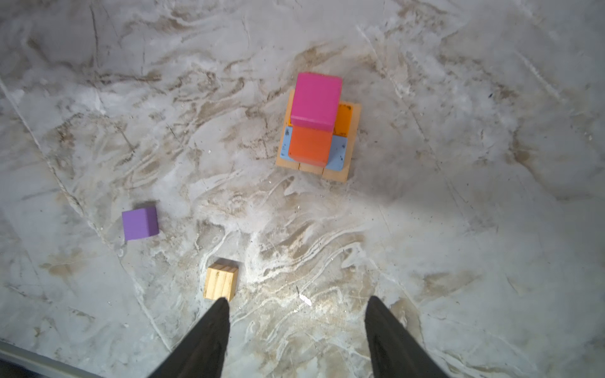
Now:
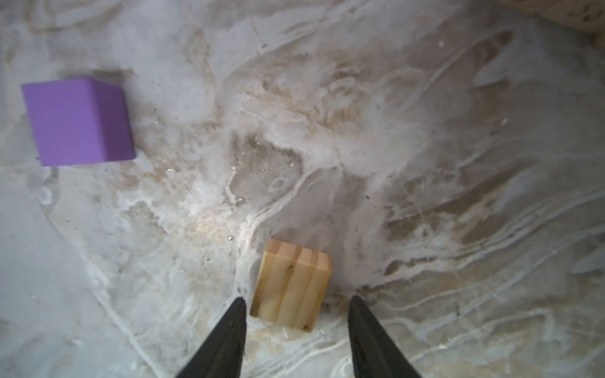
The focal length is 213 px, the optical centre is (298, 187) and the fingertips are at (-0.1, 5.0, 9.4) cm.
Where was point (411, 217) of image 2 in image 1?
[270, 248]
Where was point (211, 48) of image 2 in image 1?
[188, 190]
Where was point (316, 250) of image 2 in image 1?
[232, 267]
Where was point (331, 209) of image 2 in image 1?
[237, 248]
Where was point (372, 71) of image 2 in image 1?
[247, 193]
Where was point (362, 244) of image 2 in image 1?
[252, 262]
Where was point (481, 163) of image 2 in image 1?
[293, 223]
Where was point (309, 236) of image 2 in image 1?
[230, 261]
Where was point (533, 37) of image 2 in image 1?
[301, 177]
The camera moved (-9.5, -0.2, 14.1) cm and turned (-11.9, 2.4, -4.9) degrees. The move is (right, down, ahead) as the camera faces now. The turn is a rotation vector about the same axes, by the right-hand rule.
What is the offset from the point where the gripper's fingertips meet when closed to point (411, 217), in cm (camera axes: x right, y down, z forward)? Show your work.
Same point in image 1: (270, 248)
Lens distortion: small
With the camera's turn undone = (270, 248) rotated by (11.9, -2.4, 4.9) degrees = (259, 200)
Parallax in x = 259 − 411 = -152 px
Pixels from centre = 259 − 298 = -39 px
Depth = (focal length × move right − pixels from centre × move ahead) / parallax = (213 × (-9.5) − (-39) × 14.1) / (-152) = (-2023.5 − (-549.9)) / (-152) = -1473.6 / (-152) = 9.7 cm
Right of the camera = (x − centre x) × depth / focal length = (411 − 298) × 9.7 / 213 = 5.1 cm
Down from the camera = (y − centre y) × depth / focal length = (217 − 187) × 9.7 / 213 = 1.4 cm
Offset = (right, down, depth) − fingertips = (5.1, 1.4, 9.7) − (-0.1, 5.0, 9.4) = (5.2, -3.6, 0.3) cm
Between the fingers? no
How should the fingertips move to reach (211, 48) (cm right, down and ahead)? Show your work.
Same point in image 1: (188, 190)
Lens distortion: small, but non-square pixels can throw off triangulation
Estimated depth ≈ 8.9 cm
Right of the camera ≈ -3.6 cm
Down from the camera ≈ -5.4 cm
Offset = (right, down, depth) − fingertips = (-3.6, -5.4, 8.9) − (-0.1, 5.0, 9.4) = (-3.5, -10.4, -0.5) cm
Between the fingers? no
